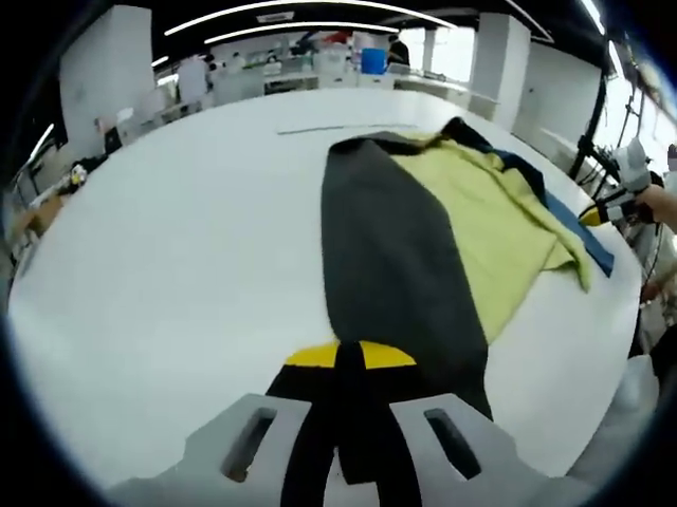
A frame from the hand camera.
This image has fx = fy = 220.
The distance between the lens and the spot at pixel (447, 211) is 21 centimetres.
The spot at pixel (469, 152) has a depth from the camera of 32 centimetres.
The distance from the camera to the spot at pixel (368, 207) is 20 centimetres.
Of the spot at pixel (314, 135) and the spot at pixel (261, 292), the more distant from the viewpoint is the spot at pixel (314, 135).
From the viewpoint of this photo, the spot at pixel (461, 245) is 18 centimetres away.
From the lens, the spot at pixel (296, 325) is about 13 centimetres away.
